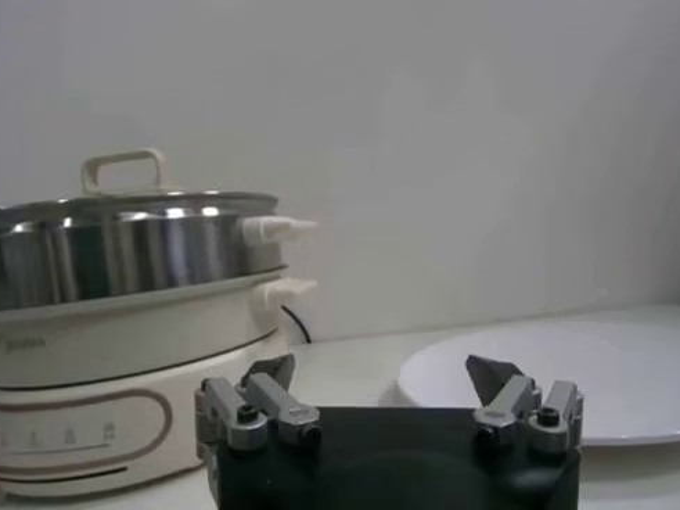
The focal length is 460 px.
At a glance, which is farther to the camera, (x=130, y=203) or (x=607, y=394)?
(x=607, y=394)

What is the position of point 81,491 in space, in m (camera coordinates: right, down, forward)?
(-0.187, 0.171, 0.337)

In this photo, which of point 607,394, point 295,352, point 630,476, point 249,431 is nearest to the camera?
point 249,431

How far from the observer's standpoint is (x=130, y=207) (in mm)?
338

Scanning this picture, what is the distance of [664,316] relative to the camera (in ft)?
2.15

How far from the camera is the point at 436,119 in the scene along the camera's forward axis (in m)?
0.73

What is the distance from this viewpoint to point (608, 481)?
0.912ft

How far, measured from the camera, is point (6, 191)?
80.2cm

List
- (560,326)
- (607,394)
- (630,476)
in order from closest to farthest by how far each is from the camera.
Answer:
(630,476)
(607,394)
(560,326)

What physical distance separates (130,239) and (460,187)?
21.16 inches

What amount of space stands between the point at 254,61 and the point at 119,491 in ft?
2.09

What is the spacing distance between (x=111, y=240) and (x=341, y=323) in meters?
0.48

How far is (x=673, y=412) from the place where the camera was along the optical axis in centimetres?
33.4

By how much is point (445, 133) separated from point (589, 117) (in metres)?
0.23

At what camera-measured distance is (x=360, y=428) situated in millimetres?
155

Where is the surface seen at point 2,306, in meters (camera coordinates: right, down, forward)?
(-0.235, 0.036, 0.328)

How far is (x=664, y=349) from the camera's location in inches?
18.73

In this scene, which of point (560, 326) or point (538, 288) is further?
point (538, 288)

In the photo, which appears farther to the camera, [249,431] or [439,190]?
[439,190]

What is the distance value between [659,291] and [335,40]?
2.218ft

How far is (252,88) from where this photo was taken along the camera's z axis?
2.491ft

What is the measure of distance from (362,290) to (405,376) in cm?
30.8

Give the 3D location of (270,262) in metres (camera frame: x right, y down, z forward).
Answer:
(-0.064, 0.007, 0.430)
